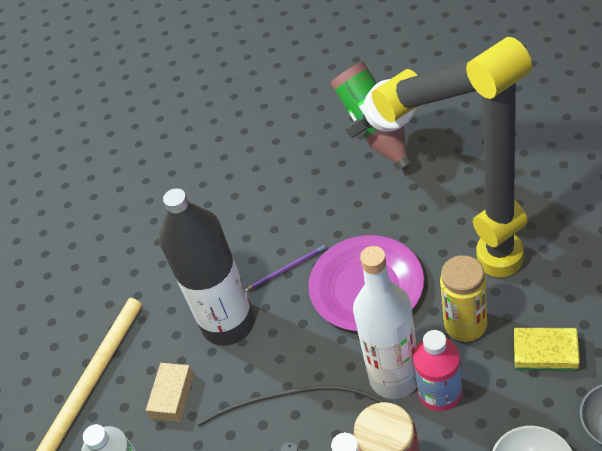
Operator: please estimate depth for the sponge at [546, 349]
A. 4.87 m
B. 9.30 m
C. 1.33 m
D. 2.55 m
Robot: C
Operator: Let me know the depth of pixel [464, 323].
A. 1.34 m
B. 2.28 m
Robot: A
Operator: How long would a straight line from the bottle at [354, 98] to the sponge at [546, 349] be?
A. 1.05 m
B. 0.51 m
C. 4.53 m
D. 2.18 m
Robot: B
